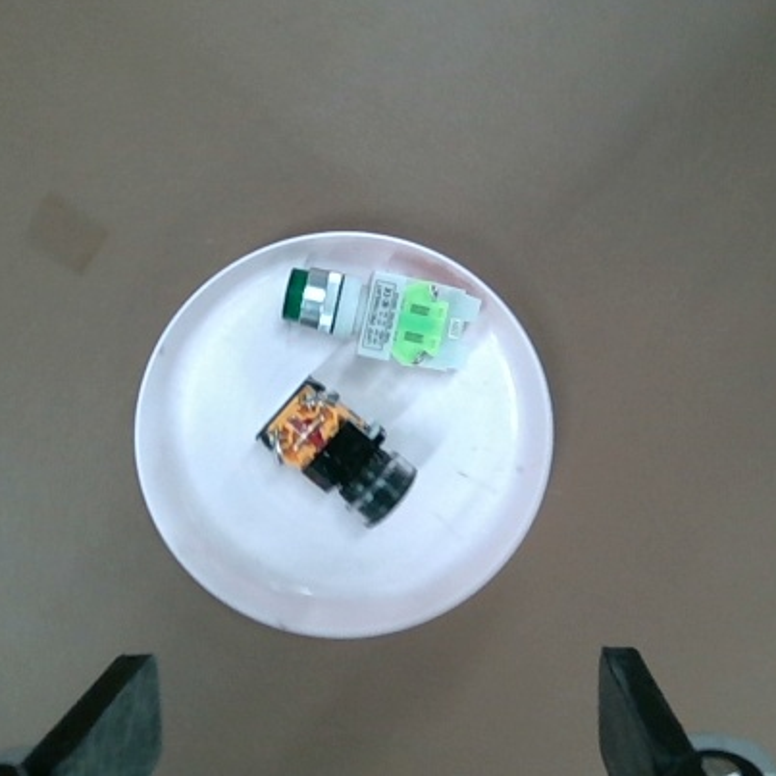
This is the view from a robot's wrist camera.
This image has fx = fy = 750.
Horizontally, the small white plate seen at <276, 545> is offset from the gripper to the left.
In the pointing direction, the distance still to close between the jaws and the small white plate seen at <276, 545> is 18.5 cm.
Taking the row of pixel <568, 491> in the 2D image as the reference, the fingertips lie below it.
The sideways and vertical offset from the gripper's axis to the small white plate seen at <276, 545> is 6.2 cm left and 2.9 cm down.
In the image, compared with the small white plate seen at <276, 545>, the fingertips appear lower.
